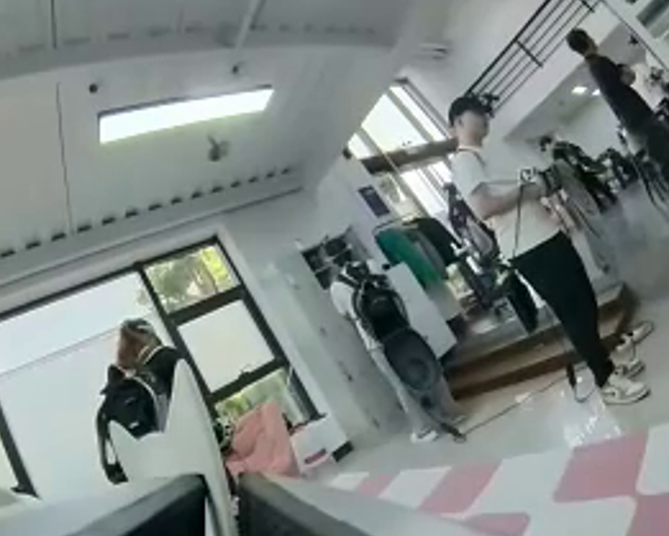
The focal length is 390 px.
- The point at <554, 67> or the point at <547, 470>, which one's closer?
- The point at <547, 470>
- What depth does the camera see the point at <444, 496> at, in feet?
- Approximately 1.1 ft
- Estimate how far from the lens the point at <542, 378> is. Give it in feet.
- Approximately 8.6 ft
